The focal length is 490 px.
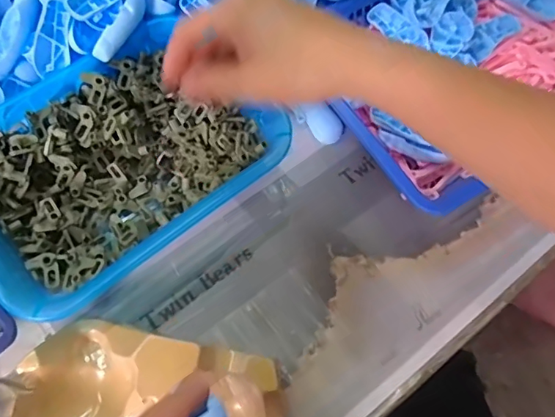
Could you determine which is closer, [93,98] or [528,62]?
[93,98]

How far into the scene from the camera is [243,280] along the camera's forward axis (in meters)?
0.41

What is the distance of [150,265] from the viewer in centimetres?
41.3

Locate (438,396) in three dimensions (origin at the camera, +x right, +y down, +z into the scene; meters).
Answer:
(0.165, 0.193, 0.522)

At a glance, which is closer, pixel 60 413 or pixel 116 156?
pixel 60 413

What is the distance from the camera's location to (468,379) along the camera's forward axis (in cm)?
52.4

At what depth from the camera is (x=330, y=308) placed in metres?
0.40

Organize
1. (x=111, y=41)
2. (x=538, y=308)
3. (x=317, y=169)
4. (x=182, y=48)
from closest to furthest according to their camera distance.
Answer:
(x=182, y=48)
(x=111, y=41)
(x=317, y=169)
(x=538, y=308)

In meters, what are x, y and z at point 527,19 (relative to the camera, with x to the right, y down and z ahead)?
(0.242, -0.184, 0.483)

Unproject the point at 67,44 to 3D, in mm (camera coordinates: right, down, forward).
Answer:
(-181, -141, 405)

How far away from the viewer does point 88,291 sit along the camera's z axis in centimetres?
35.8

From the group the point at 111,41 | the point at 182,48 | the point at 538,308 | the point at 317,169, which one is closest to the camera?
the point at 182,48

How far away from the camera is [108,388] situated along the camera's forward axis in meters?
0.34

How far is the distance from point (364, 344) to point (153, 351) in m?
0.17

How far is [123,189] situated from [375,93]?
0.777 feet

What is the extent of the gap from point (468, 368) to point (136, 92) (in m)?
0.43

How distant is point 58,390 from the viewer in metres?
0.33

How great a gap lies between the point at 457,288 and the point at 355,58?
23.5 cm

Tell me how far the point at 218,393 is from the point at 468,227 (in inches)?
10.10

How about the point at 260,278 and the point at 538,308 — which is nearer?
the point at 260,278

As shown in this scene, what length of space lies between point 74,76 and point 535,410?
1091 millimetres

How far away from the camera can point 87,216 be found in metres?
0.40

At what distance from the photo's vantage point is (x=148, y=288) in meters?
0.40
